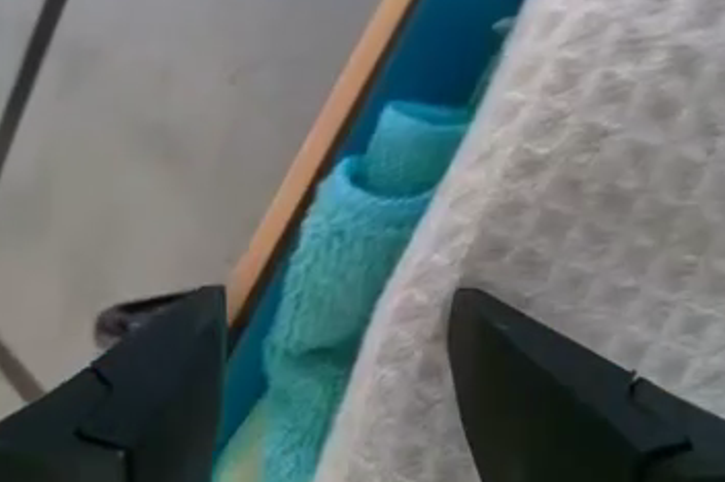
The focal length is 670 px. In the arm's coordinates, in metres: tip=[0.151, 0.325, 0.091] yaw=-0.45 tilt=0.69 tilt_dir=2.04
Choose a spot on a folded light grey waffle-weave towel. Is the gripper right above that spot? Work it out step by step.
Folded light grey waffle-weave towel: at (691, 217)
Spot straight below the gripper: (379, 311)
Gap right in the image ≈ 0.048 m
Gap up in the image ≈ 0.016 m
Image right, in the arm's axes = (cos(yaw), sin(yaw)) = (cos(-0.45), sin(-0.45)) = (0.900, -0.435)
Image up, in the arm's axes = (-sin(yaw), cos(yaw)) = (0.435, 0.900)
Move = gap right * image right + gap up * image up = 0.048 * (0.900, -0.435) + 0.016 * (0.435, 0.900) = (0.050, -0.006) m
New position = tip + move = (0.151, 0.325) + (0.050, -0.006) = (0.201, 0.319) m
Distance to move = sqrt(0.050^2 + (-0.006)^2) = 0.050 m
Lined up (within 0.02 m)? 0.050 >= 0.02, so no
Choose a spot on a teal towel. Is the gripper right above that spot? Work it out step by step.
Teal towel: at (328, 270)
Spot straight below the gripper: (379, 311)
Gap right in the image ≈ -0.022 m
Gap up in the image ≈ 0.006 m
Image right, in the arm's axes = (cos(yaw), sin(yaw)) = (cos(-0.45), sin(-0.45)) = (0.900, -0.435)
Image up, in the arm's axes = (-sin(yaw), cos(yaw)) = (0.435, 0.900)
Move = gap right * image right + gap up * image up = -0.022 * (0.900, -0.435) + 0.006 * (0.435, 0.900) = (-0.017, 0.015) m
New position = tip + move = (0.151, 0.325) + (-0.017, 0.015) = (0.134, 0.340) m
Distance to move = sqrt((-0.017)^2 + 0.015^2) = 0.023 m
Lined up (within 0.02 m)? 0.023 >= 0.02, so no
